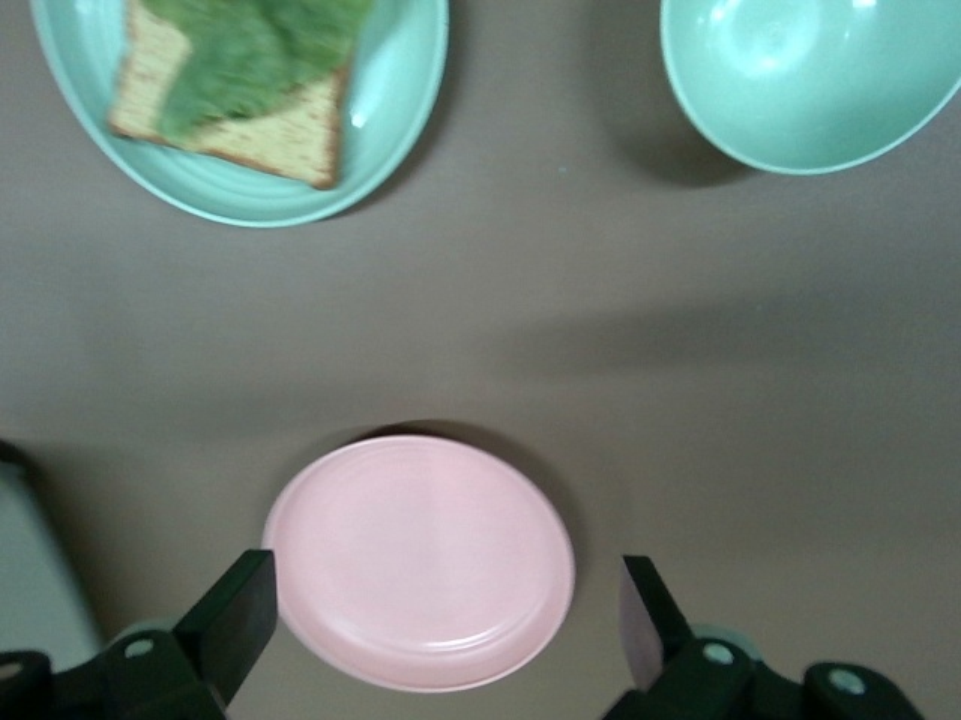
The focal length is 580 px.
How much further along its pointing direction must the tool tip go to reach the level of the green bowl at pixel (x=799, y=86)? 136 millimeters.
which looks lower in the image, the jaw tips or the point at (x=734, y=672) The point at (x=734, y=672).
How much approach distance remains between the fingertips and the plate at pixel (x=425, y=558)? 224 millimeters.
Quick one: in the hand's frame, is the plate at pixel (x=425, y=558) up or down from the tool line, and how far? Down 89 millimeters.
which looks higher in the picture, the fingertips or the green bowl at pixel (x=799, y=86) The green bowl at pixel (x=799, y=86).
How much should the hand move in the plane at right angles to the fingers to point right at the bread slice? Left 85 millimeters, up 163 millimeters.
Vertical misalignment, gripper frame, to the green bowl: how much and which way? Up 189 millimeters.
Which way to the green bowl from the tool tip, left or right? Right.
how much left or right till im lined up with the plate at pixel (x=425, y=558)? Left 31 millimeters.
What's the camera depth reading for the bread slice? 291 millimeters.
